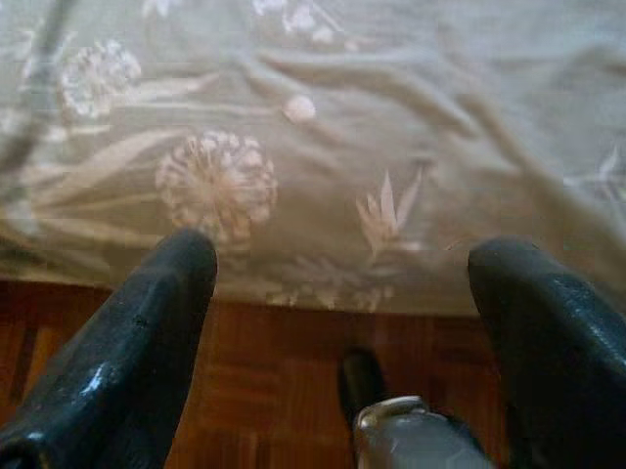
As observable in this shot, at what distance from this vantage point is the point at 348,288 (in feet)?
1.117

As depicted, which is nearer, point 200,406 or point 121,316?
point 121,316

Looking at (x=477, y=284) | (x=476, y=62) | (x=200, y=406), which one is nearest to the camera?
(x=477, y=284)

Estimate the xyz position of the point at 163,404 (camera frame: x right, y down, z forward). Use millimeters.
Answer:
(-26, 29, 69)

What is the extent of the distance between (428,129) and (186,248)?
22.5cm

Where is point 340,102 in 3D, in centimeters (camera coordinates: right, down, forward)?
(2.0, -9.3, 27.6)

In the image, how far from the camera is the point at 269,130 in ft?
0.905

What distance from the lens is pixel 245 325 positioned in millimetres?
702

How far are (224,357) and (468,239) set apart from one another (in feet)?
1.765

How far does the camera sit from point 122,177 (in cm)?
28.0

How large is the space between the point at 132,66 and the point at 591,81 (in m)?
0.326

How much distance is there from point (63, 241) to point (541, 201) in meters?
0.353

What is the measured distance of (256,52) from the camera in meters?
0.285

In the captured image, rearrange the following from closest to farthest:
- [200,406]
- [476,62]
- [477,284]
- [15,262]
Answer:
1. [477,284]
2. [476,62]
3. [15,262]
4. [200,406]

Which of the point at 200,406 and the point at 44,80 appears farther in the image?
the point at 200,406

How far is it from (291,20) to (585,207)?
24.4 cm

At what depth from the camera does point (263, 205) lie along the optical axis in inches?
10.98

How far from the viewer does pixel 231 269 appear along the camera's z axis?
13.07 inches

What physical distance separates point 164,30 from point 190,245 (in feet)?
0.871

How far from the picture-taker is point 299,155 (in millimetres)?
273

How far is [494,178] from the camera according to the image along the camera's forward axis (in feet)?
0.871

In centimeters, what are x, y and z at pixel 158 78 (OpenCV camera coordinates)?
(-11.1, -11.3, 28.4)
